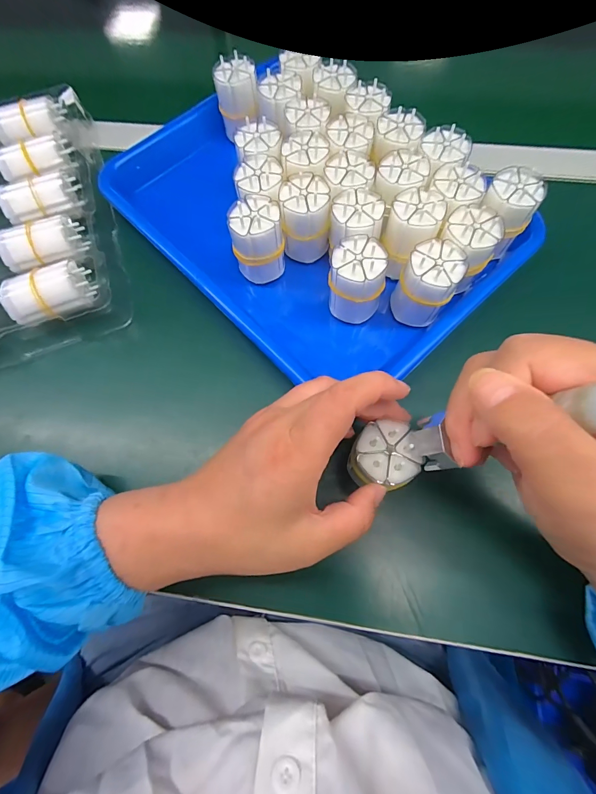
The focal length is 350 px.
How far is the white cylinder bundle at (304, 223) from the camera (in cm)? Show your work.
Edge pixels: (304, 172), (304, 263)
True size ≈ 7.4 cm
Apparent size = 263 − 172 = 91 px
Depth = focal length × true size / apparent size = 350 × 7.4 / 91 = 28.5 cm
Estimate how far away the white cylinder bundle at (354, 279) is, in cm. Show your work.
Edge pixels: (361, 235), (352, 324)
True size ≈ 6.8 cm
Apparent size = √((361 − 352)² + (324 − 235)²) = 89 px
Depth = focal length × true size / apparent size = 350 × 6.8 / 89 = 26.7 cm
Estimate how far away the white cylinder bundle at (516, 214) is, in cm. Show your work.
Edge pixels: (542, 178), (494, 259)
True size ≈ 7.4 cm
Apparent size = √((542 − 494)² + (259 − 178)²) = 94 px
Depth = focal length × true size / apparent size = 350 × 7.4 / 94 = 27.6 cm
